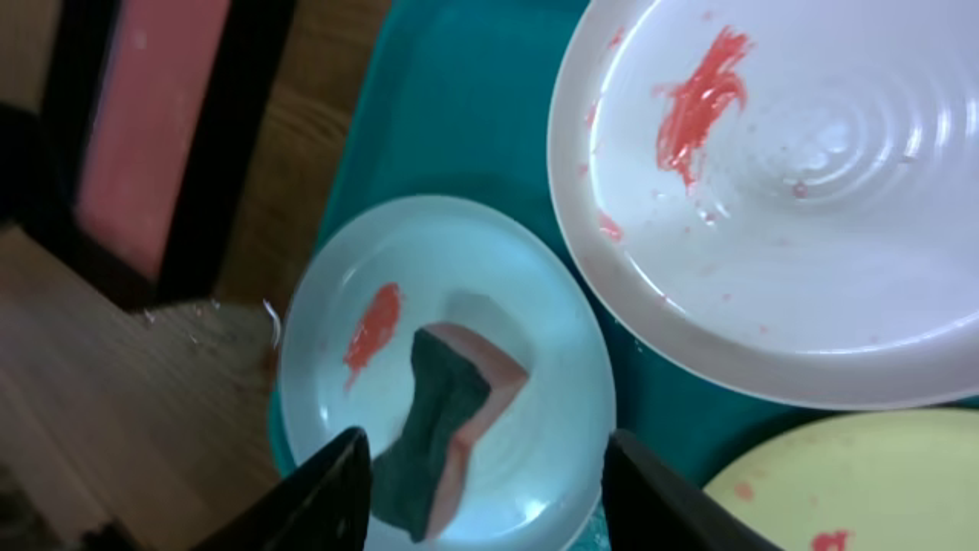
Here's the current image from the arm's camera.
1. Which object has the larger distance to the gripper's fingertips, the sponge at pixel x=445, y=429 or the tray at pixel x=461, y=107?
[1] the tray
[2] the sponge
1
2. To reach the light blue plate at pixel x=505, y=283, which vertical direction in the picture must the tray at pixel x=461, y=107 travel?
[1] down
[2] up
1
